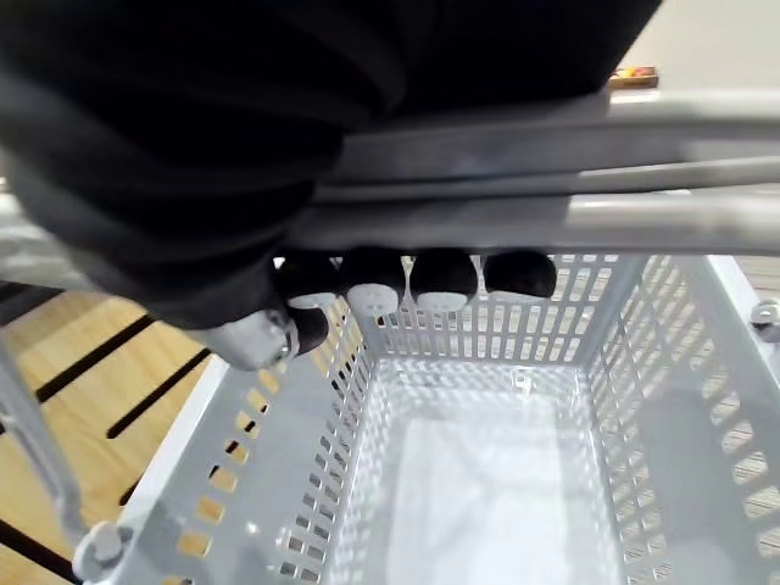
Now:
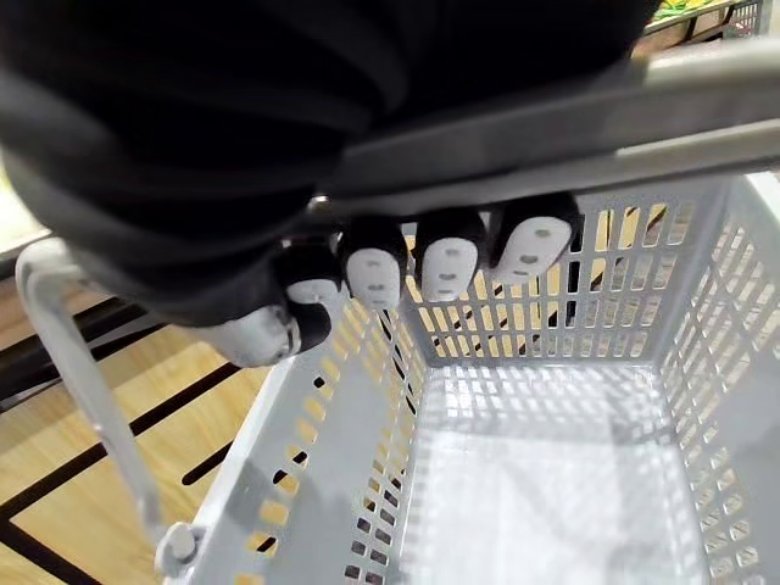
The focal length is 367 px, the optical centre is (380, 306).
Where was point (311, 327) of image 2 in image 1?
on the gripper
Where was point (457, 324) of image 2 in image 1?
hidden
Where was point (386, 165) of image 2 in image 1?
on the gripper
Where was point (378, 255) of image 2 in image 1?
moved
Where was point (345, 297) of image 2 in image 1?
hidden
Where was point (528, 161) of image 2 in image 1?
on the gripper
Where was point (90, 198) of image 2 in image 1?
on the gripper
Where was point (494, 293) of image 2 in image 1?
hidden
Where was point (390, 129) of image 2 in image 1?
on the gripper
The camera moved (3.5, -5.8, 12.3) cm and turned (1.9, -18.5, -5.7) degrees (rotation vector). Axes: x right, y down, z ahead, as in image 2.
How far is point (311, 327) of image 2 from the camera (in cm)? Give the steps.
Match in image 1: it moves with the camera, so can't triangulate
Estimated depth ≈ 10.3 cm
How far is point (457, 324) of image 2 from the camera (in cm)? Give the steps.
Match in image 1: hidden, so can't triangulate
Estimated depth ≈ 36.0 cm
